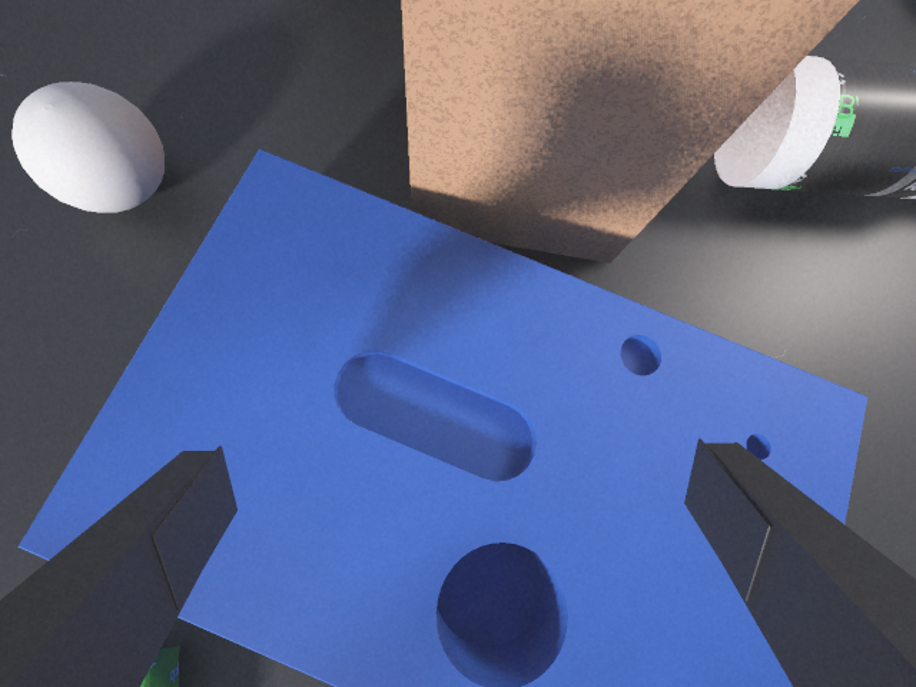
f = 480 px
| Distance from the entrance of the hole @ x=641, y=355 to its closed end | 0.2in |
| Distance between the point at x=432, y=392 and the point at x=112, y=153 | 4.8in |
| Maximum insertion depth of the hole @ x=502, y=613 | 1.1in |
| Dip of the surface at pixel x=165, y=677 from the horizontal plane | 90 degrees |
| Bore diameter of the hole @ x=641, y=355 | 0.5in |
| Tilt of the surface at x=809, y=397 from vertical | 90 degrees |
